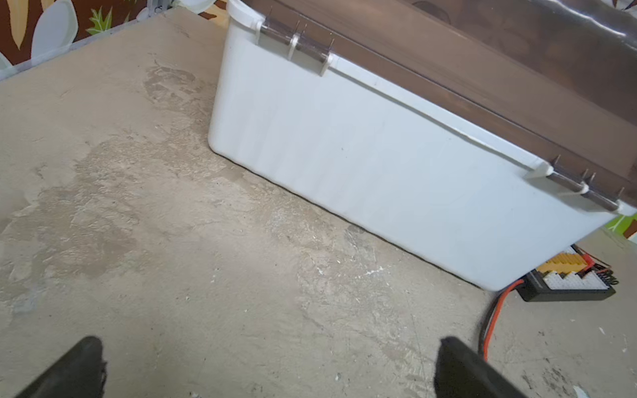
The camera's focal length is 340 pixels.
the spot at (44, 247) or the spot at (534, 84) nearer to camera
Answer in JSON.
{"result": "spot at (44, 247)"}

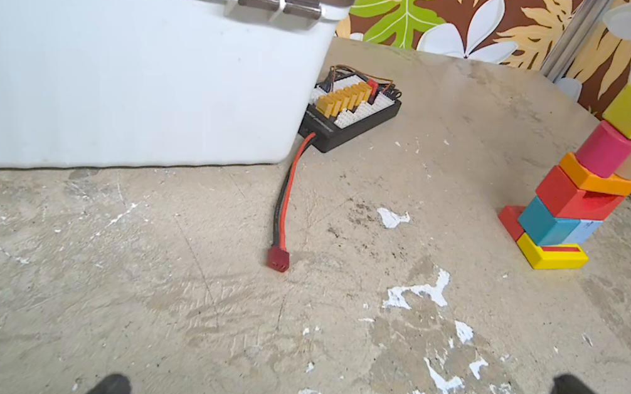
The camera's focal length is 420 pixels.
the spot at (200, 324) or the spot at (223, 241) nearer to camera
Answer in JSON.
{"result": "spot at (200, 324)"}

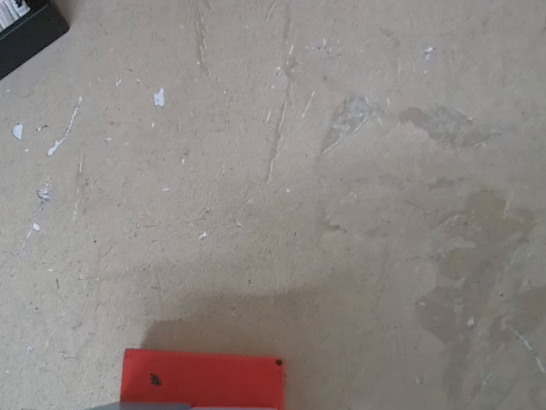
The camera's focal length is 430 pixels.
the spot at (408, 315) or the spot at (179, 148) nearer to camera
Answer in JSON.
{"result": "spot at (408, 315)"}

